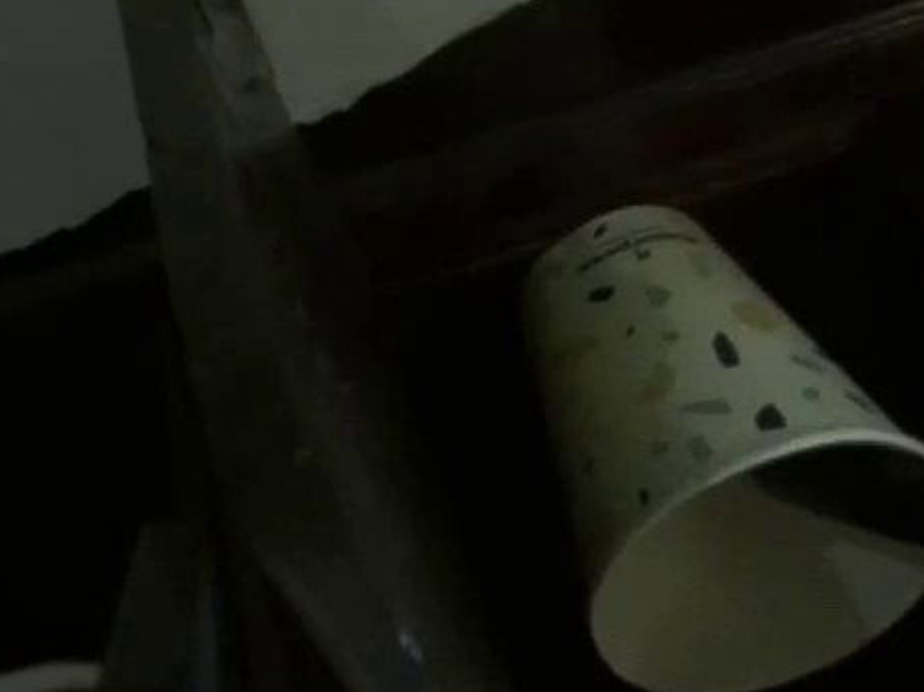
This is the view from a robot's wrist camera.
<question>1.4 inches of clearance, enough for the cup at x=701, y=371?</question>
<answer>no</answer>
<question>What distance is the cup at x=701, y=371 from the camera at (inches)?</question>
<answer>That's 13.6 inches.</answer>
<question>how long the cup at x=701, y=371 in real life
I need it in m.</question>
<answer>Roughly 0.121 metres at its longest.</answer>
